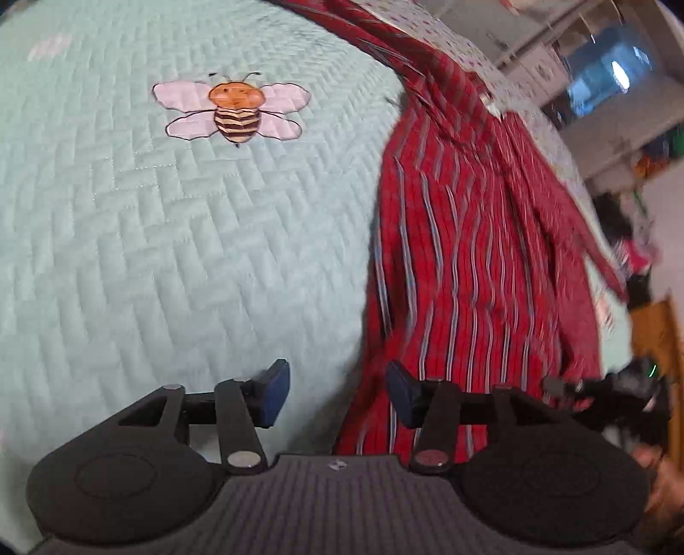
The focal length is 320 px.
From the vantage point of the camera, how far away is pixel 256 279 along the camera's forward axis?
0.588 feet

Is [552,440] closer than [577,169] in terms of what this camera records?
Yes

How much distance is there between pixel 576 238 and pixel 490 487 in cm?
73.5

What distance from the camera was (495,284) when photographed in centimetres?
28.6

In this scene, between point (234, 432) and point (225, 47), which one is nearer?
point (234, 432)

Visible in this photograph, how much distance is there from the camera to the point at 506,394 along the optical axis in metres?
0.089

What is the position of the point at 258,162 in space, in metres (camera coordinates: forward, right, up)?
(0.207, -0.055, 0.092)

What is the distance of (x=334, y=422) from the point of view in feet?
0.566

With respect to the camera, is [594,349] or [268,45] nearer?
[268,45]

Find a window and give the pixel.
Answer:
(599, 81)

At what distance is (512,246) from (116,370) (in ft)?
1.291

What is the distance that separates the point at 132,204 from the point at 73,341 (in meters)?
0.084

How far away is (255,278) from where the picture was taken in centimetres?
17.9

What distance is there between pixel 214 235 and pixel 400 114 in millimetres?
280

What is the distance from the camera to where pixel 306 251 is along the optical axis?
0.663 feet

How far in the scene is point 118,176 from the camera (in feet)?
0.499

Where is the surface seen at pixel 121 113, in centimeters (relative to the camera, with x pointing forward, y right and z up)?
(16.2, -15.3, 12.8)

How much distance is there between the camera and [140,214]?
0.506ft

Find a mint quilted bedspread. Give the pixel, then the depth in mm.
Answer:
[128, 239], 147 mm
